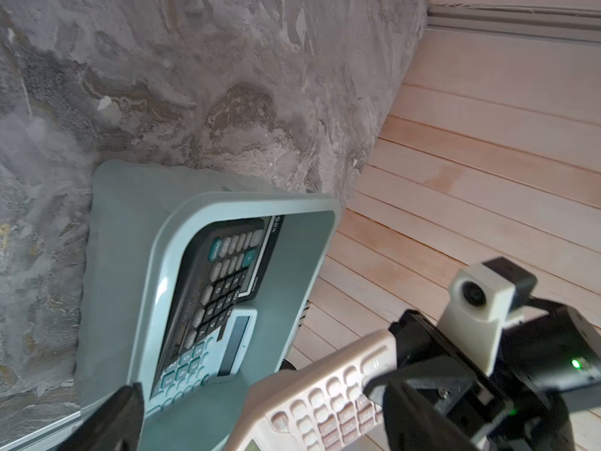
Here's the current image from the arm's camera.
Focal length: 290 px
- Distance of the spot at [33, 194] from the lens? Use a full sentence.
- Measured from the camera, the spot at [33, 194] is 19.0 cm away.
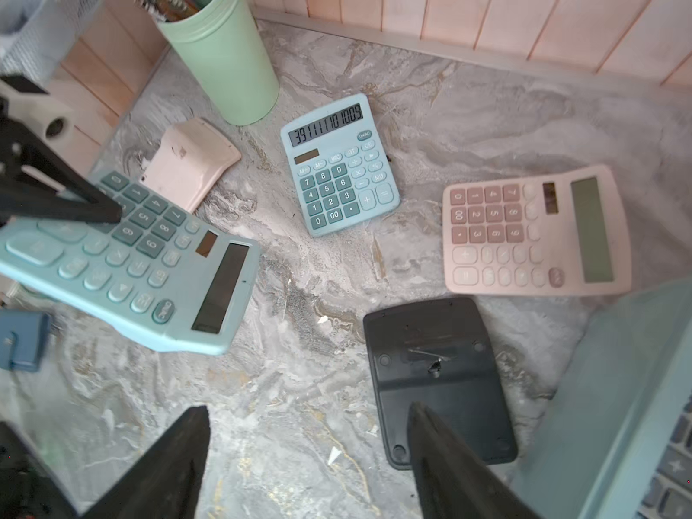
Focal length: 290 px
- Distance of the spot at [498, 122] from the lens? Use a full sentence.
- Measured from the camera, the spot at [498, 122] is 38.9 cm away.
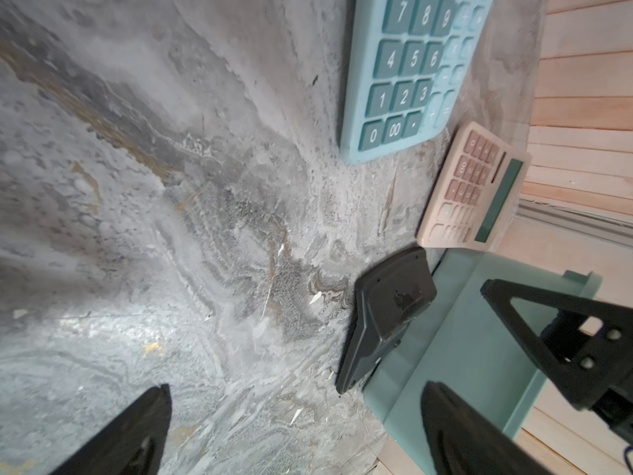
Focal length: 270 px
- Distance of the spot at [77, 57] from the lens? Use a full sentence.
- Measured from the camera, the spot at [77, 57] is 7.0 cm away.
